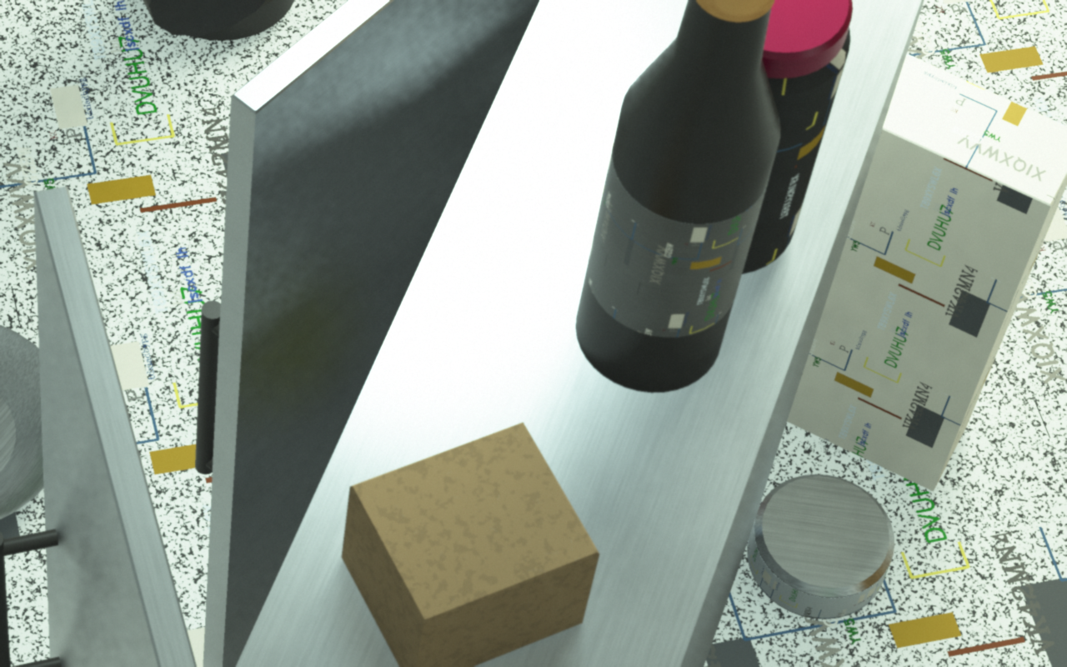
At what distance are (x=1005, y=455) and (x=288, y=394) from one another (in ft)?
1.946

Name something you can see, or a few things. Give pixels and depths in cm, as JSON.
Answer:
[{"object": "box", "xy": [468, 552], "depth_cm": 115.5}]

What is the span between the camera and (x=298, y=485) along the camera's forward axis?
1.648 metres

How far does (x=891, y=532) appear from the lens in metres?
1.897

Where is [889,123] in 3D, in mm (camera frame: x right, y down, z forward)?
(194, -114, 1729)

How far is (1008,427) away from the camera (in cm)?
198.9

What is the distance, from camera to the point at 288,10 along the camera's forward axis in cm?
210.8

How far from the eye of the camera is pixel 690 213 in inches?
45.96

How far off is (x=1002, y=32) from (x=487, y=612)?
111.5 centimetres

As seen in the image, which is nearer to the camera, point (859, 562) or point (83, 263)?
point (83, 263)

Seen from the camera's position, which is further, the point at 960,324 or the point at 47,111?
the point at 47,111

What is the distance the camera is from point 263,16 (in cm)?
208.3

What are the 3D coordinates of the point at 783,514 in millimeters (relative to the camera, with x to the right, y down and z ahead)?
(149, 108, 1893)

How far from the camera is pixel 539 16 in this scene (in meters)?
1.371

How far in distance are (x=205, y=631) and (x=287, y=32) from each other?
53.1 cm

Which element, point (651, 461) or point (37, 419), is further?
point (37, 419)

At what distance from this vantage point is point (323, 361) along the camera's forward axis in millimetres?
1566

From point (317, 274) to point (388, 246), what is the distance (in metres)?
0.062
